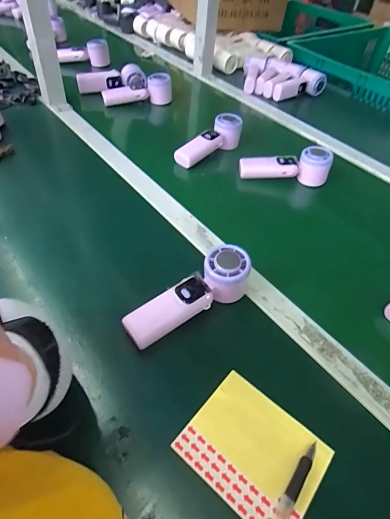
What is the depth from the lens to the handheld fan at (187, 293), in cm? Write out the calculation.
Edge pixels: (135, 345), (249, 257)
Actual size parallel to the image plane ≈ 17.1 cm
Size in the image = √((249 − 135)² + (345 − 257)²) = 144 px
Focal length ≈ 330 px
Depth = focal length × actual size ÷ size in the image = 330 × 17.1 ÷ 144 = 39.2 cm
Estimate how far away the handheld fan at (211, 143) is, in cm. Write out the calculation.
Edge pixels: (181, 167), (240, 117)
Actual size parallel to the image plane ≈ 15.6 cm
Size in the image = √((240 − 181)² + (167 − 117)²) = 77 px
Depth = focal length × actual size ÷ size in the image = 330 × 15.6 ÷ 77 = 66.9 cm
